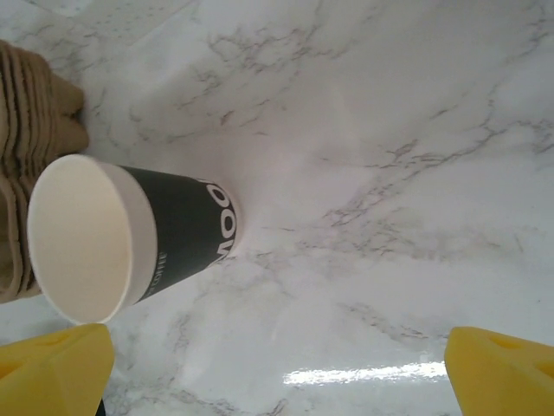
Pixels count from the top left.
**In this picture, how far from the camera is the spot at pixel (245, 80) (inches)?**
9.7 in

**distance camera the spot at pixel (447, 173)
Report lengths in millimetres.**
187 mm

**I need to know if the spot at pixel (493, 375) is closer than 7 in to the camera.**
yes

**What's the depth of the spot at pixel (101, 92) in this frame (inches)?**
12.7 in

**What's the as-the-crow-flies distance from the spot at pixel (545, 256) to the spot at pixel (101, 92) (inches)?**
14.4 in

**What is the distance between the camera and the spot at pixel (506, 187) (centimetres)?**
17.5 cm

